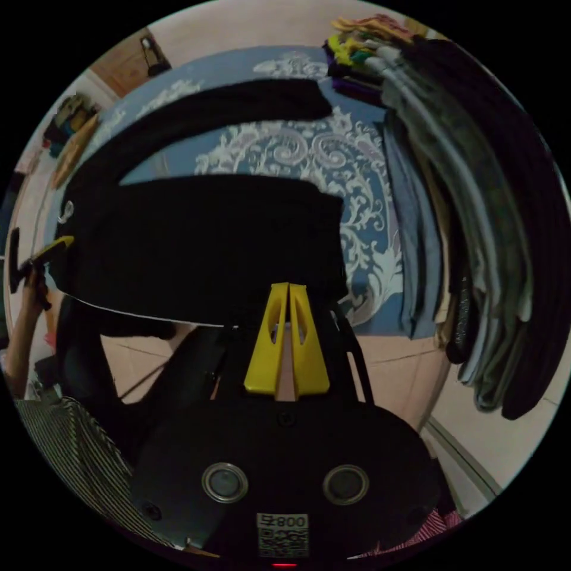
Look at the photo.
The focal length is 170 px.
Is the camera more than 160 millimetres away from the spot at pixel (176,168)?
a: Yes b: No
a
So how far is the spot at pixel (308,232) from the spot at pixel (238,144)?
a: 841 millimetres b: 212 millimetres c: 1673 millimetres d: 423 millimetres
b
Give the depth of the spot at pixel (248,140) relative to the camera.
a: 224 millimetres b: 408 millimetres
a
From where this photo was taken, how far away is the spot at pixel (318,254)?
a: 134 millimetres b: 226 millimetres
b
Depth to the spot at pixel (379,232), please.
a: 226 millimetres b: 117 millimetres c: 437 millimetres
a
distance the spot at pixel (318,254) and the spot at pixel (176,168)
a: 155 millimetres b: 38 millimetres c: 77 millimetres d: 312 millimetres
d
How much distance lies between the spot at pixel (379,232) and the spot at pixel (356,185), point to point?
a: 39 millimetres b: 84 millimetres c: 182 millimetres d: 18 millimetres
b
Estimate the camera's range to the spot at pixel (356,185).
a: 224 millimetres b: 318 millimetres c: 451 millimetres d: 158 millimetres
a
